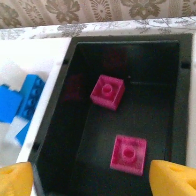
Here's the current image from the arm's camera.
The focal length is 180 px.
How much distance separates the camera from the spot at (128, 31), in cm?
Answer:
29.1 cm
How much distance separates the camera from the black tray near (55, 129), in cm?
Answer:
17.0 cm
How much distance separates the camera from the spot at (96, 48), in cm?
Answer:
19.5 cm
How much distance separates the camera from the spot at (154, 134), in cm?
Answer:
20.7 cm
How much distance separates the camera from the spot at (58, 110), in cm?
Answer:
17.4 cm
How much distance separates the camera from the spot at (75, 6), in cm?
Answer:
32.0 cm
